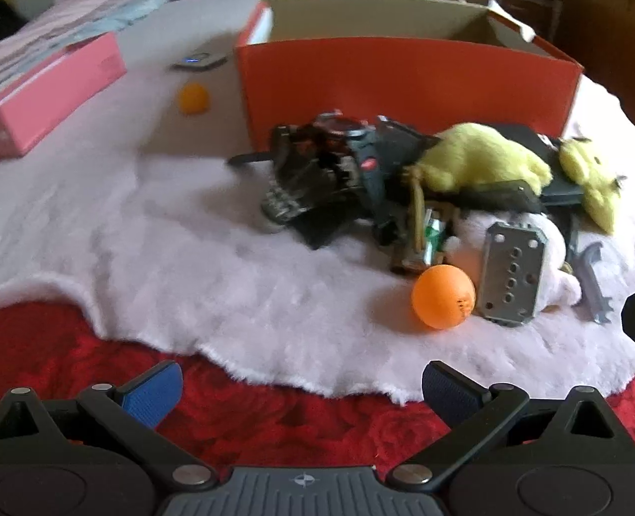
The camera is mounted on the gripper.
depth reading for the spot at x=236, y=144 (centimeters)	38.1
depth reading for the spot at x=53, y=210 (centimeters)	35.1
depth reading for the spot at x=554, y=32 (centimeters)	132.5
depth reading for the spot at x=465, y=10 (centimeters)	42.5
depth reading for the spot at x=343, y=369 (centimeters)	22.9
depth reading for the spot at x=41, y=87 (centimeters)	42.9
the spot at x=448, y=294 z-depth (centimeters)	22.5
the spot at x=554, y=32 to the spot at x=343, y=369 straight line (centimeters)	199.7
